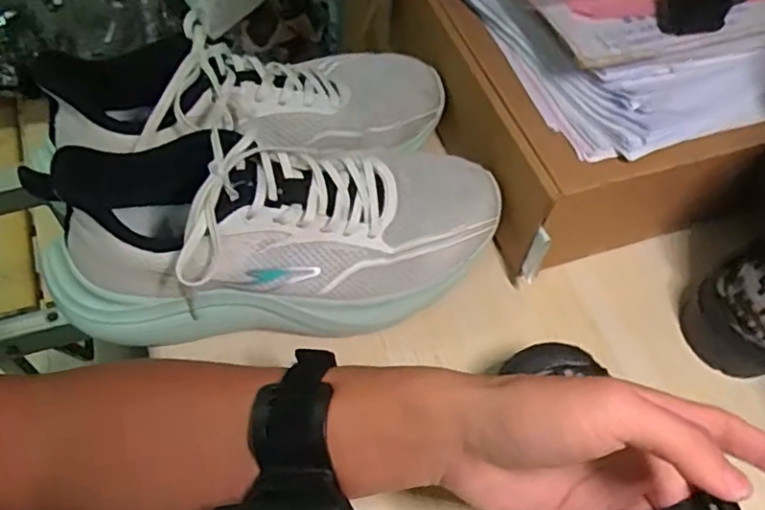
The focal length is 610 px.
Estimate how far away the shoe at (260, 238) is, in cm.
37.3
